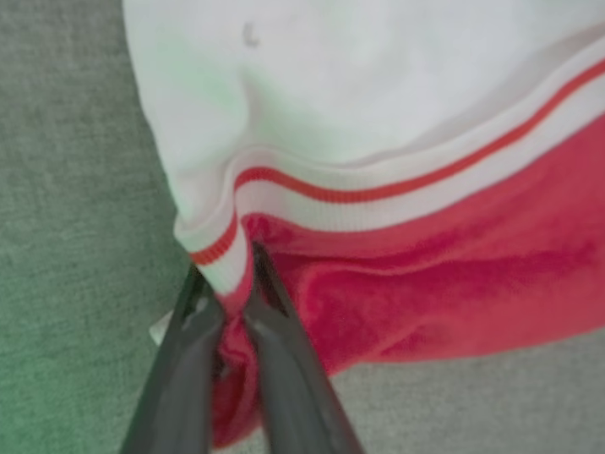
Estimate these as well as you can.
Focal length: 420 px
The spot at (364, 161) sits 85 millimetres from the camera.
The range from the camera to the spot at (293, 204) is 83 millimetres.
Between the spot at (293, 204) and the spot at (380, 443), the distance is 72 millimetres.
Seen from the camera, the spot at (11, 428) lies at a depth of 78 millimetres.
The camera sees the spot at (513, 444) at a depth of 129 millimetres.
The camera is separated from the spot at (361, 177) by 85 millimetres.
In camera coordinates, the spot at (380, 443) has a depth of 115 millimetres.
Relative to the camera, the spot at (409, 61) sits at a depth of 80 millimetres.
